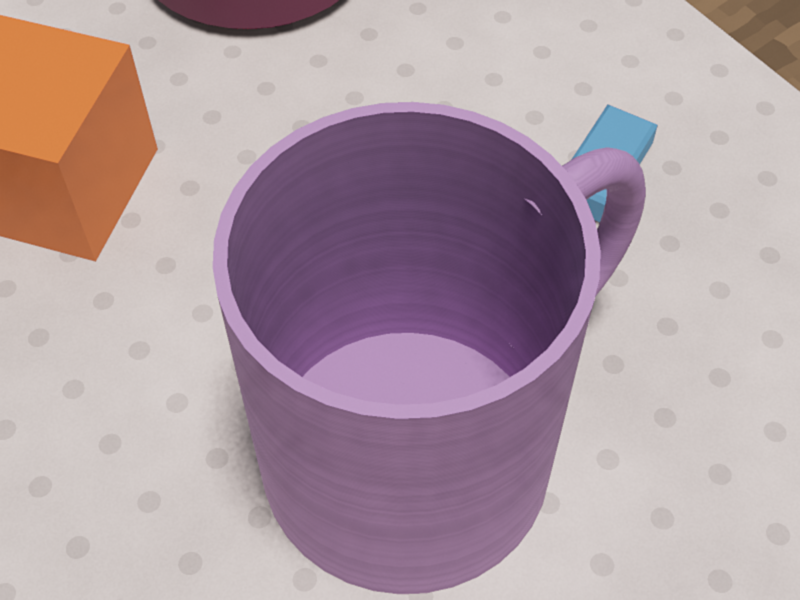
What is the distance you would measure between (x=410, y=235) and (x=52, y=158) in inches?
4.10

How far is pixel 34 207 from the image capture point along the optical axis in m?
0.349

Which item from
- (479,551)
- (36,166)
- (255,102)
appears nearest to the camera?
(479,551)

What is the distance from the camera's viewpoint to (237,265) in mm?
258

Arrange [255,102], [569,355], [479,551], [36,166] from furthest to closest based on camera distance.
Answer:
[255,102]
[36,166]
[479,551]
[569,355]

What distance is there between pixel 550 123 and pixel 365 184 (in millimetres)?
129

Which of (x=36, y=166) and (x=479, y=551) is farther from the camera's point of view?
(x=36, y=166)

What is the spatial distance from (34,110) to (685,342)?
7.94 inches

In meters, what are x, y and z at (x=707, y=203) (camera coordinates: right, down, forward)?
(0.099, -0.031, 0.377)

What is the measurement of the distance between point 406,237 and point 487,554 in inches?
3.31

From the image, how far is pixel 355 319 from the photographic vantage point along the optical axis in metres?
0.335

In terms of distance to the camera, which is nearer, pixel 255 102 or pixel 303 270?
pixel 303 270

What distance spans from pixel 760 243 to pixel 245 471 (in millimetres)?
175

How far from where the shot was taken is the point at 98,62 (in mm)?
346

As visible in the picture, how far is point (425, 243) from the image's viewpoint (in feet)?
1.010

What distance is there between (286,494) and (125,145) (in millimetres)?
138

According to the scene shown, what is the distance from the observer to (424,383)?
13.27 inches

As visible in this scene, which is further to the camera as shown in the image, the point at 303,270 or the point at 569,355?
the point at 303,270

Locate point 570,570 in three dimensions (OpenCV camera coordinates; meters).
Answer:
(0.045, 0.072, 0.311)

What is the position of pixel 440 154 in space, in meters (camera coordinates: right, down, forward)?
(0.010, -0.034, 0.277)

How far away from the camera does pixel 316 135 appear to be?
0.865ft

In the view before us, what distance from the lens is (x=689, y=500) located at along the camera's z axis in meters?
0.321

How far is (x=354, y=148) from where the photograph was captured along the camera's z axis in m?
0.273
